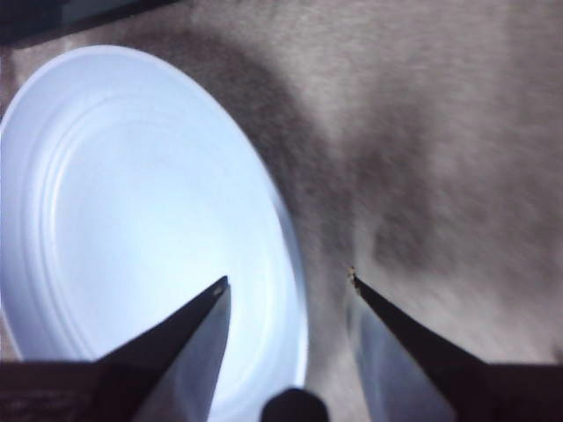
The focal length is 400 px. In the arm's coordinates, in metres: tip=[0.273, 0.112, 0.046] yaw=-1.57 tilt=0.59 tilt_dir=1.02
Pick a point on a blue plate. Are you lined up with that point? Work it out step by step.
Blue plate: at (132, 201)
Going straight down, the gripper lands at: (340, 278)
Offset right in the picture ≈ -0.109 m
Offset up in the picture ≈ 0.027 m
Picture right, in the arm's axes = (cos(yaw), sin(yaw)) = (cos(-1.57), sin(-1.57)) = (0.001, -1.000)
Picture up, in the arm's axes = (-sin(yaw), cos(yaw)) = (1.000, 0.001)
Move = offset right × picture right + offset up × picture up = -0.109 × (0.001, -1.000) + 0.027 × (1.000, 0.001) = (0.027, 0.109) m
New position = tip + move = (0.273, 0.112) + (0.027, 0.109) = (0.300, 0.221) m
Length of the move = √(0.027² + 0.109²) = 0.112 m
Lined up (within 0.02 m)? 0.112 ≥ 0.02, so no
